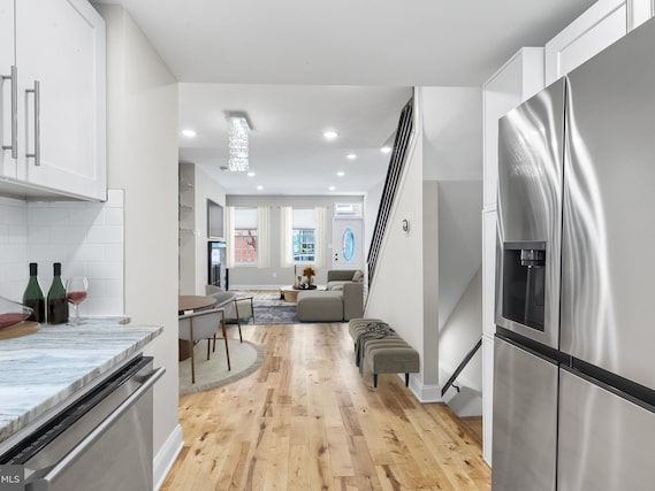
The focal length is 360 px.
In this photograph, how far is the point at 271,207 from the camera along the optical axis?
1057cm

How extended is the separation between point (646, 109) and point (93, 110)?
6.33 ft

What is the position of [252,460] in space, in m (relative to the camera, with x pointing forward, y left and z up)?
(2.23, 0.46, -1.33)

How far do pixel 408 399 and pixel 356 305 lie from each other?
305 centimetres

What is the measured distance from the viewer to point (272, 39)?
187cm

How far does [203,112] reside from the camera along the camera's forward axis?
12.6 ft

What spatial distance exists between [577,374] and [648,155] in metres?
0.62

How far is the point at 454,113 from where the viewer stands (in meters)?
3.08

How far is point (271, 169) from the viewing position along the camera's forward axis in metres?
7.05

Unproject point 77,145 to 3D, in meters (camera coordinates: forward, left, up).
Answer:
(1.46, 1.03, 0.41)

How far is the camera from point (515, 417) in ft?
4.53

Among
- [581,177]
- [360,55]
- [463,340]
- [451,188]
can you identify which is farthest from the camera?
[463,340]

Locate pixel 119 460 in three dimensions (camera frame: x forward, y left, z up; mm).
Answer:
(1096, 644, -664)

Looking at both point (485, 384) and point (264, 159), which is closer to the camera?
point (485, 384)

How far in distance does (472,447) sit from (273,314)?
15.6 feet

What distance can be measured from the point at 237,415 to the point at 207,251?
5.42 meters

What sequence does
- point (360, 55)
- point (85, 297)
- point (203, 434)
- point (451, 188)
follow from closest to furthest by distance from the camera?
point (85, 297)
point (360, 55)
point (203, 434)
point (451, 188)

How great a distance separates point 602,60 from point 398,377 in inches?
130

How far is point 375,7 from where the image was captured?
1631 millimetres

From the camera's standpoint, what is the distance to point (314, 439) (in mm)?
2471

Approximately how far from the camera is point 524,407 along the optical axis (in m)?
1.33

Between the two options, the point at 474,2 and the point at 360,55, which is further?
the point at 360,55

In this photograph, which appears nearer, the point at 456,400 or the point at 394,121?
the point at 456,400
